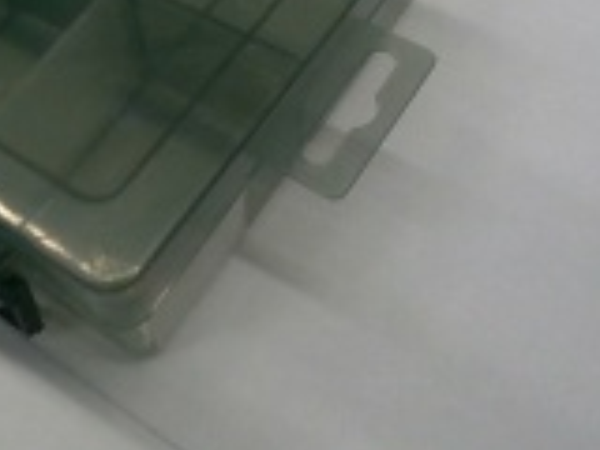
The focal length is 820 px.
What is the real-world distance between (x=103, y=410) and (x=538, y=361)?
0.308 feet

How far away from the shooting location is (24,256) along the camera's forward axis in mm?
150

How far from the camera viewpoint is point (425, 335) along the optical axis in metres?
0.19

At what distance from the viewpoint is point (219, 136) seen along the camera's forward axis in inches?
6.18

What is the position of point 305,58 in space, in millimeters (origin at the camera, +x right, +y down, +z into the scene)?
(1, -34, 168)

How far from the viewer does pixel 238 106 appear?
16.1 centimetres

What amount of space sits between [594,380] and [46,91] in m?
0.13

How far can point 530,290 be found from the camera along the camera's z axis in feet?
0.64

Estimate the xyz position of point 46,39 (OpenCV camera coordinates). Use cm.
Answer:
(-7.1, -5.2, 21.8)

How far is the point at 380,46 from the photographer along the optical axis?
0.592 feet

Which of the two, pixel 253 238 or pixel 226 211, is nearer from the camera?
pixel 226 211

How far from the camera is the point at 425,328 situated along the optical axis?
0.19 m

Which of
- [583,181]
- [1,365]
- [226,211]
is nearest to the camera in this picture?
[226,211]

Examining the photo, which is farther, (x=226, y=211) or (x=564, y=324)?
(x=564, y=324)

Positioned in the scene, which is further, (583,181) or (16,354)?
(583,181)

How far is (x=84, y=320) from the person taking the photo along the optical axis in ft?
0.60

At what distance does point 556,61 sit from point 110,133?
11.6 cm

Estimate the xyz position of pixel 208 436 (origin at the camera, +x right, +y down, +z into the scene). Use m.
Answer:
(-0.020, 0.045, 0.177)

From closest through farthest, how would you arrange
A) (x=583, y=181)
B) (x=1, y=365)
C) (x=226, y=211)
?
(x=226, y=211) < (x=1, y=365) < (x=583, y=181)

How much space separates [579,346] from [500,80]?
0.07m

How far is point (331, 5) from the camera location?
0.17 m
